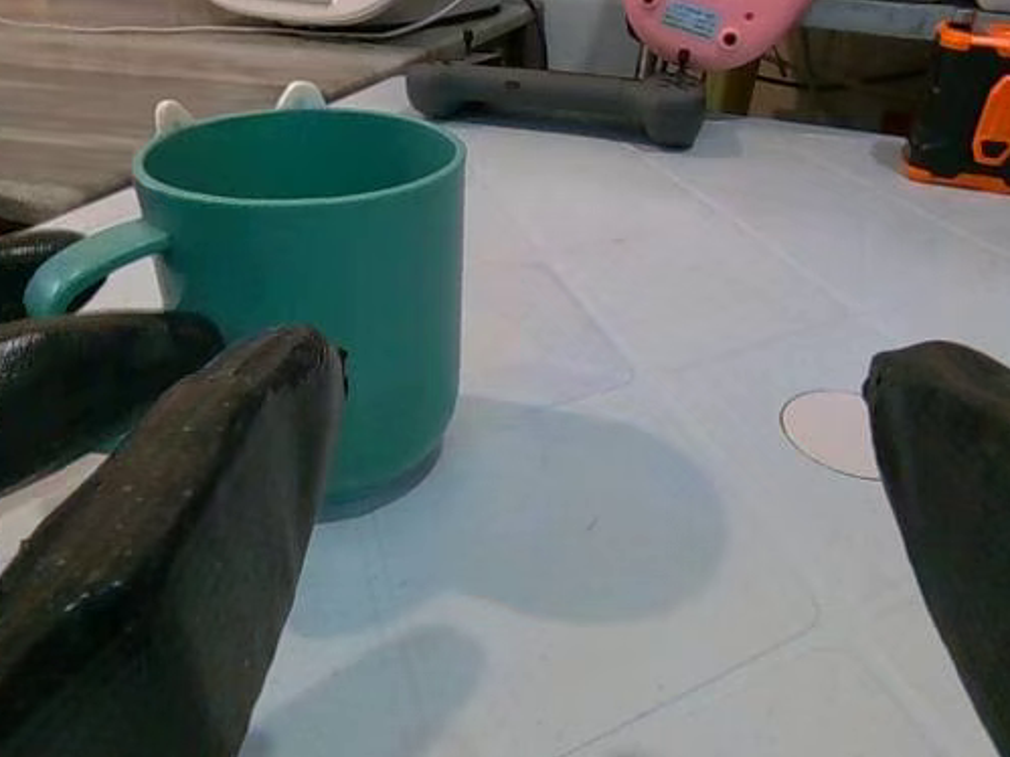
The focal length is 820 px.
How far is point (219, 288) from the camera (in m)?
0.188
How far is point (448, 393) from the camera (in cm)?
23.6
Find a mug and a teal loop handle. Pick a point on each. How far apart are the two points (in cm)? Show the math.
Mug: pixel (306, 213), depth ≈ 17.7 cm
Teal loop handle: pixel (90, 260), depth ≈ 17.3 cm
Gap in the image plane ≈ 4.6 cm
Depth gap = 17.7 - 17.3 = 0.4 cm
Total distance = sqrt(gap in the image plane^2 + depth gap^2) = sqrt(4.6^2 + 0.4^2) = 4.6 cm
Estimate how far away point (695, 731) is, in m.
0.178
